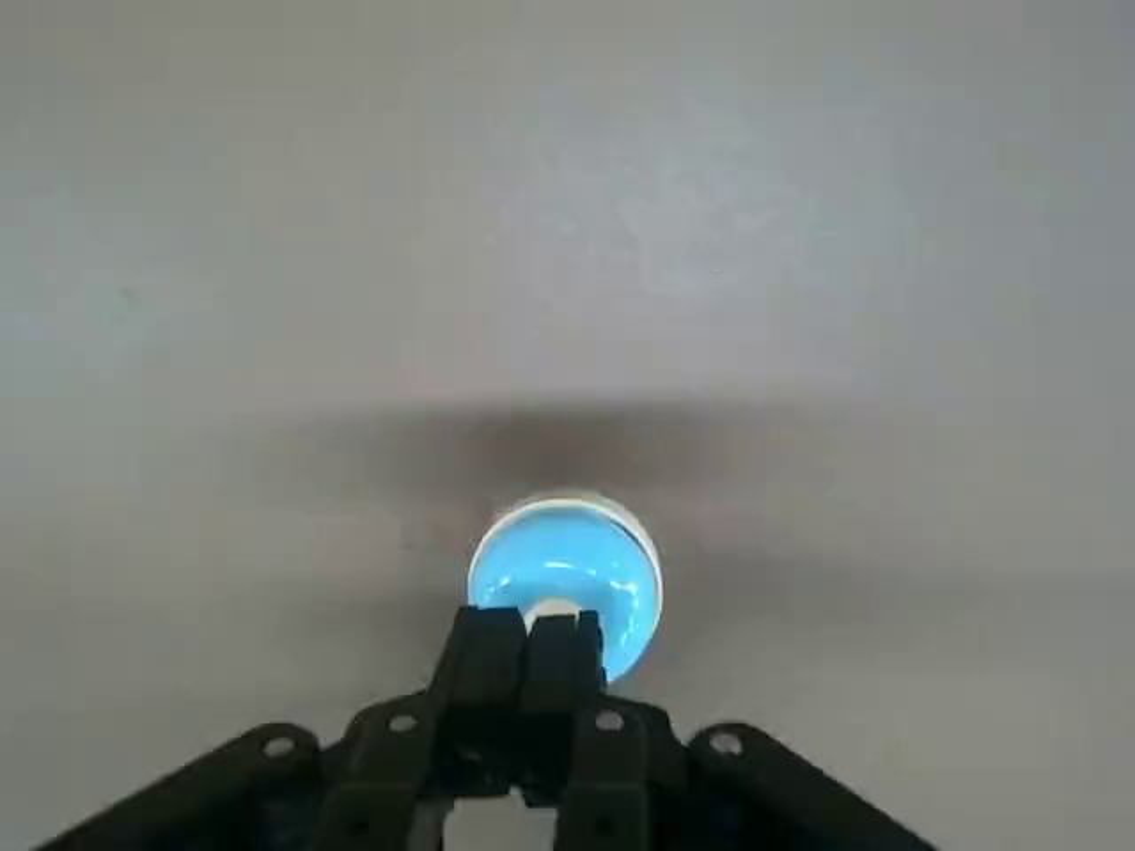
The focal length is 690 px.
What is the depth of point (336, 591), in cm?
23.3
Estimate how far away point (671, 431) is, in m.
0.219
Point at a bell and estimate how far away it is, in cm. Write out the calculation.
Location: (554, 569)
Opposite edges: (492, 526), (658, 617)
Span in pixels = sqrt((658 - 492)^2 + (617 - 526)^2) = 189 px
True span ≈ 5.9 cm
Distance = focal length * true span / span in pixels = 690 * 5.9 / 189 = 21.5 cm
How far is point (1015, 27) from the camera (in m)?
0.197
